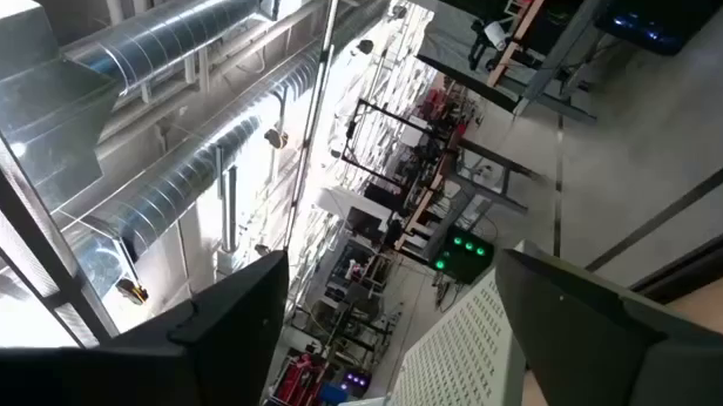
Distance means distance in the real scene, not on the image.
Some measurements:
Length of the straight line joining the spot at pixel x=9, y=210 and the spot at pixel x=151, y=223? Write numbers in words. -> three feet
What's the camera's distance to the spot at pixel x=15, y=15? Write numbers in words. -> five feet
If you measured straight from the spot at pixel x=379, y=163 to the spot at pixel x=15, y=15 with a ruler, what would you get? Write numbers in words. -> eleven feet
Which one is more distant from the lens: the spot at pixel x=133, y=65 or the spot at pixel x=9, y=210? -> the spot at pixel x=133, y=65
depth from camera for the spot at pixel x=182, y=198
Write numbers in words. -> ten feet
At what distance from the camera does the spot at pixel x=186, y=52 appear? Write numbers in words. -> eight feet
